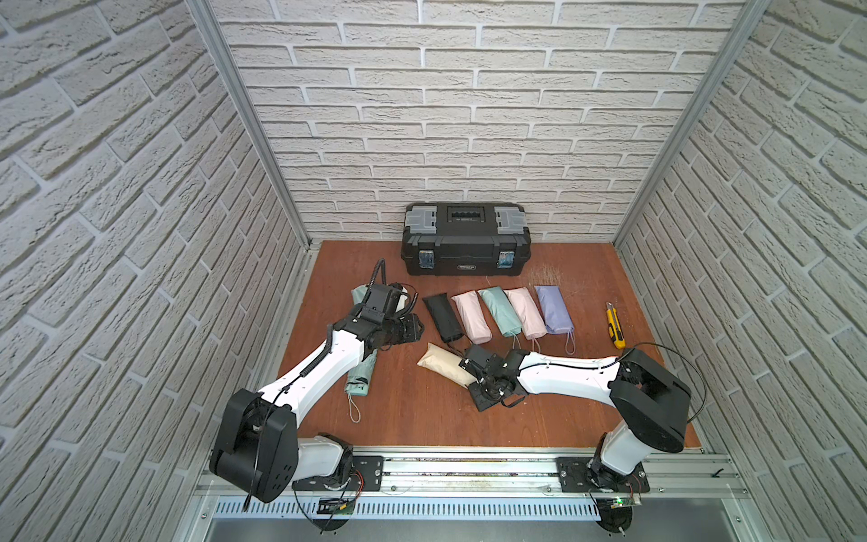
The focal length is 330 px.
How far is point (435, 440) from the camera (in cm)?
80.6
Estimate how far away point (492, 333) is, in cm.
96.8
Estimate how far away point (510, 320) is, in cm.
98.6
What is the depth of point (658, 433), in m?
0.44
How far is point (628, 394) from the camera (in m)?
0.45
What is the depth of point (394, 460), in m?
0.79
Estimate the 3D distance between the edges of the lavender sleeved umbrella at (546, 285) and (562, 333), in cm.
17.1
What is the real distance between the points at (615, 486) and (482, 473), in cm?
28.1
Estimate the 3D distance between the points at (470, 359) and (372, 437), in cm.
34.4
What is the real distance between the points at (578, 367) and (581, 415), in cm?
40.1
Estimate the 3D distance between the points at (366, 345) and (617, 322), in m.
0.78
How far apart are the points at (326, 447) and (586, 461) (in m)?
0.59
